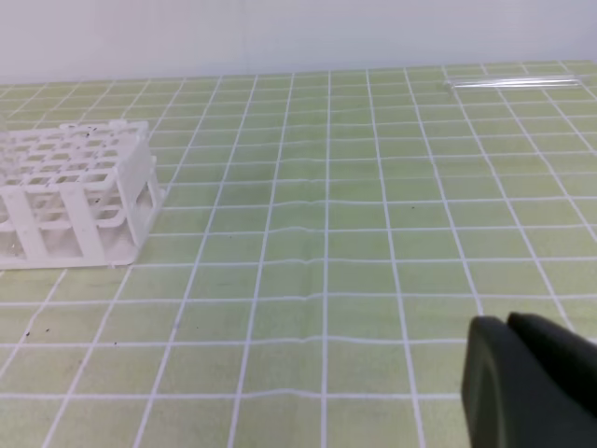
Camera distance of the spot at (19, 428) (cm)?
29.9 cm
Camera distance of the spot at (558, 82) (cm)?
65.5 cm
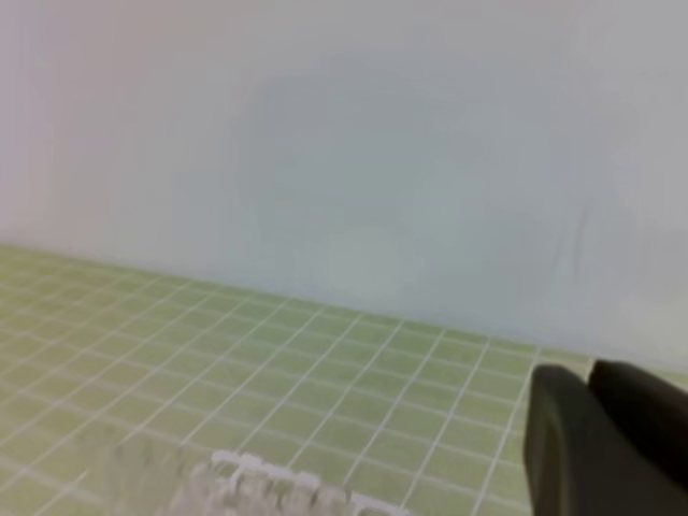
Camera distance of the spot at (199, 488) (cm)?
39.9 cm
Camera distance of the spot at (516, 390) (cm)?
58.8 cm
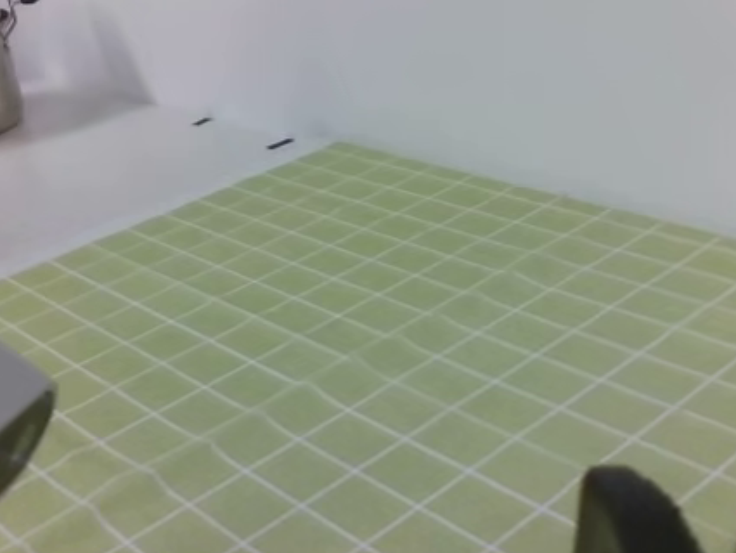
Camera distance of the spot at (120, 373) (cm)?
67.7 cm
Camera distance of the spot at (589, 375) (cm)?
63.6 cm
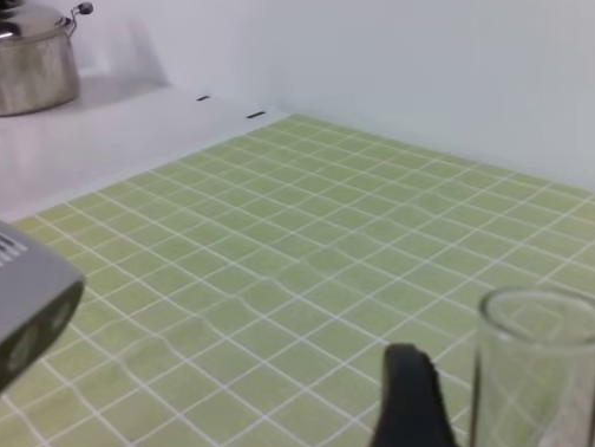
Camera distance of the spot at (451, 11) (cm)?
81.7 cm
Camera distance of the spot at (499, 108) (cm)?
81.6 cm
